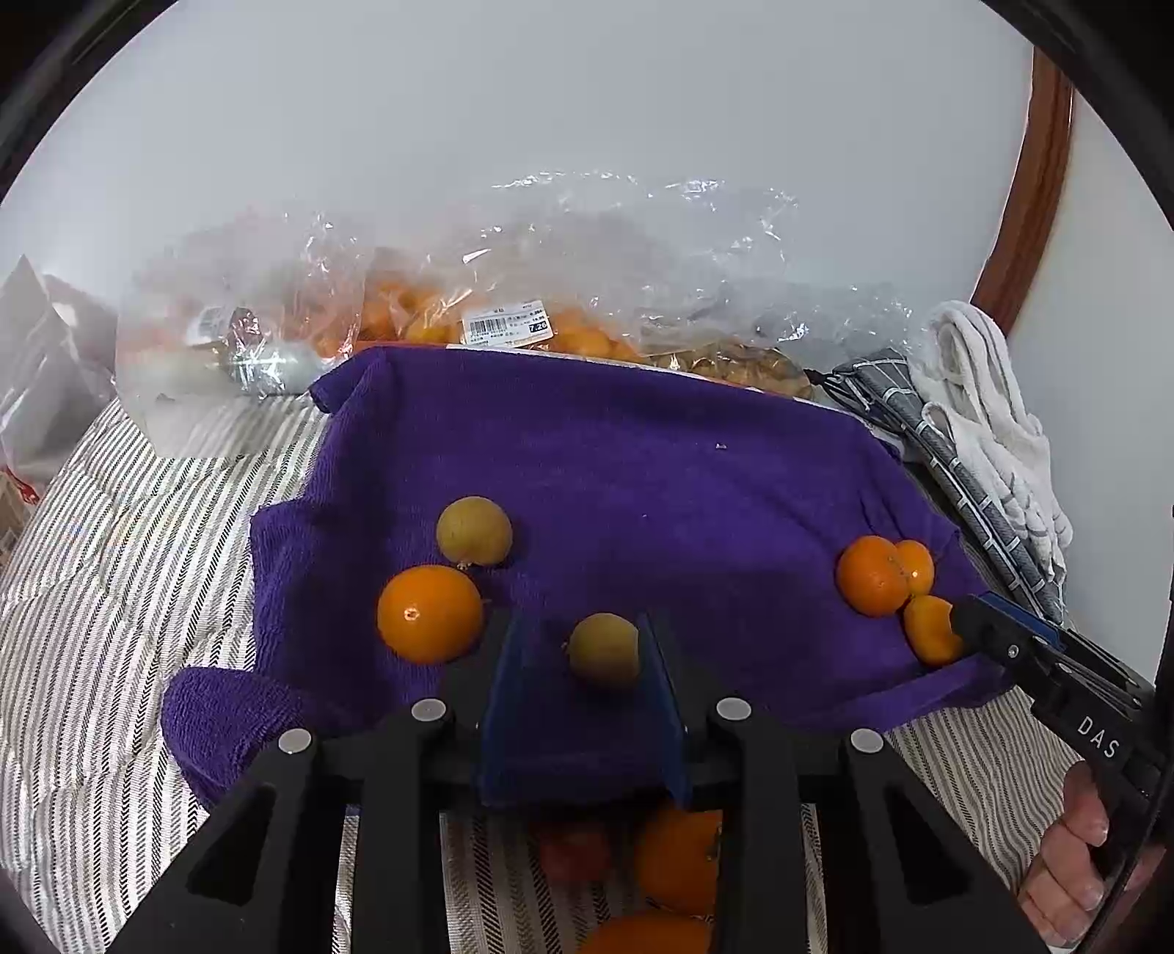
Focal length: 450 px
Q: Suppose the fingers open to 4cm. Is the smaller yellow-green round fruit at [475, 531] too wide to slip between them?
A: No.
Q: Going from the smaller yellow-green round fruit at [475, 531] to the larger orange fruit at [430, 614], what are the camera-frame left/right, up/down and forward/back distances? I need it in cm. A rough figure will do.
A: 1cm left; 2cm down; 3cm back.
